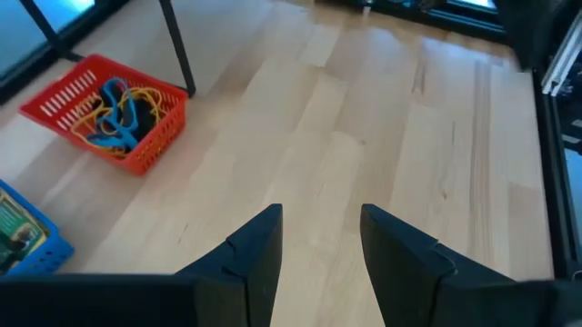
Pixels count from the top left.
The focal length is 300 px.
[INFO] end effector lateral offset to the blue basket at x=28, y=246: 25 centimetres left.
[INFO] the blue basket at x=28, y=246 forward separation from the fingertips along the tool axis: 13 centimetres.
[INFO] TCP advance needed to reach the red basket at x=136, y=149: 20 centimetres.
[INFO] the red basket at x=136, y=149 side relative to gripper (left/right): Left.
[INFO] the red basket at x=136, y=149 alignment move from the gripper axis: 18 centimetres left / 3 centimetres down.
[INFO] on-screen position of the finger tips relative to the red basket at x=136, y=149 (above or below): Below.
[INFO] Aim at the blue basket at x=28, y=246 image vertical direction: Down.
